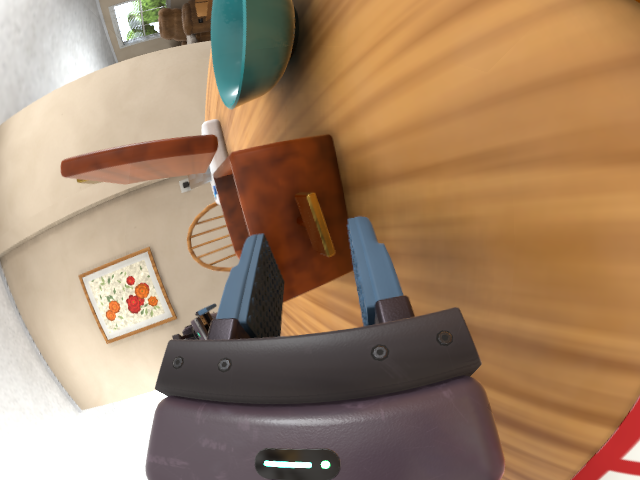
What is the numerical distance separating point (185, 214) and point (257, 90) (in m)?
1.503

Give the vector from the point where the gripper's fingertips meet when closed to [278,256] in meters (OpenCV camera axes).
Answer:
(-0.024, 0.004, 0.034)

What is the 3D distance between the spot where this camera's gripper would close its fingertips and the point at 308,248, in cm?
4.4

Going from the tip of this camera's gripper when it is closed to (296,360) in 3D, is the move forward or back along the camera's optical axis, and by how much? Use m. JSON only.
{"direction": "back", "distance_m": 0.071}

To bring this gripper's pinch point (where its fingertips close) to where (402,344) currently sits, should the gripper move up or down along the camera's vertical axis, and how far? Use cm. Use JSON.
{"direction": "down", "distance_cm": 2.0}

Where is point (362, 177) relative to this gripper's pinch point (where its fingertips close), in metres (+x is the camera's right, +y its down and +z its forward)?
(0.032, -0.048, 0.026)

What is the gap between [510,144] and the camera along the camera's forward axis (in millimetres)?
69

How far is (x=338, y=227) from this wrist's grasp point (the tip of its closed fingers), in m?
0.058

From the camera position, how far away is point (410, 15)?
7.6 cm

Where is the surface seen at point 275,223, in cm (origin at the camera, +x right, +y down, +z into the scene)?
(-2.9, -1.1, 16.0)

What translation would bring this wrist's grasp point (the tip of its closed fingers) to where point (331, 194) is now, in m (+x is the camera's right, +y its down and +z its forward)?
(0.012, -0.040, 0.045)

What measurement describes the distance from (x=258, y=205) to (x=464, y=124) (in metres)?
0.123

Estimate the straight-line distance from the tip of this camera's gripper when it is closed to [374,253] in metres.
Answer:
0.044

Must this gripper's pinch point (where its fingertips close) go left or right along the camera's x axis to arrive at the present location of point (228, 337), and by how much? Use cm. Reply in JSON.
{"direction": "left", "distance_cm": 2.7}

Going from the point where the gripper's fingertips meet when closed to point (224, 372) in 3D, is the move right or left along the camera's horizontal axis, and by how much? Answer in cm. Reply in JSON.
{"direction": "left", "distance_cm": 2.3}

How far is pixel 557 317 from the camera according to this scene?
0.066 meters

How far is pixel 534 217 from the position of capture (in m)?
0.069

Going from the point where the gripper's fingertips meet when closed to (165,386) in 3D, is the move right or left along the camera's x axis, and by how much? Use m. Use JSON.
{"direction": "left", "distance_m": 0.043}

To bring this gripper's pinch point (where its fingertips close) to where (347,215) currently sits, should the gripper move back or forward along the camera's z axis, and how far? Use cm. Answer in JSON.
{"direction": "forward", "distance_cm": 5.5}

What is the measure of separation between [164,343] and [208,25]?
14.635ft
